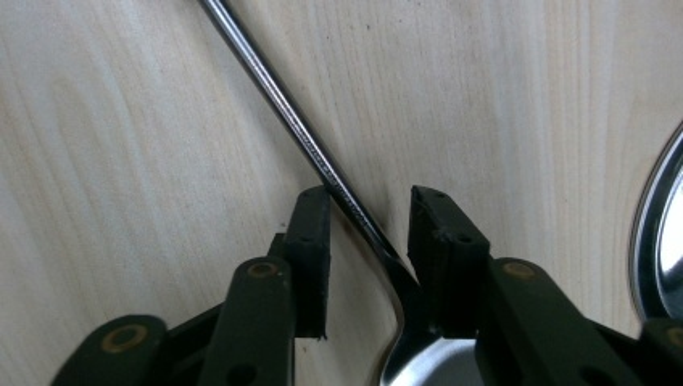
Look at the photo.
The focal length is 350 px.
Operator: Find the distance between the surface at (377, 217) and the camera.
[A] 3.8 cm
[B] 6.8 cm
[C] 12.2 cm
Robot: [C] 12.2 cm
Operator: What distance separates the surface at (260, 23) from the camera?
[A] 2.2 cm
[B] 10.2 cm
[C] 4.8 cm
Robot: [B] 10.2 cm
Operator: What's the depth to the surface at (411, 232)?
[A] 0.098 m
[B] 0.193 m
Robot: [A] 0.098 m
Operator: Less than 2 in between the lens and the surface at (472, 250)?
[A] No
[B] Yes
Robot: [A] No
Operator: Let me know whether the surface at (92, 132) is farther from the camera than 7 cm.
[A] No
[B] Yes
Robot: [B] Yes
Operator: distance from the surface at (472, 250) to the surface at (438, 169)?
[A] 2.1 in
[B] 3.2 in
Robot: [A] 2.1 in
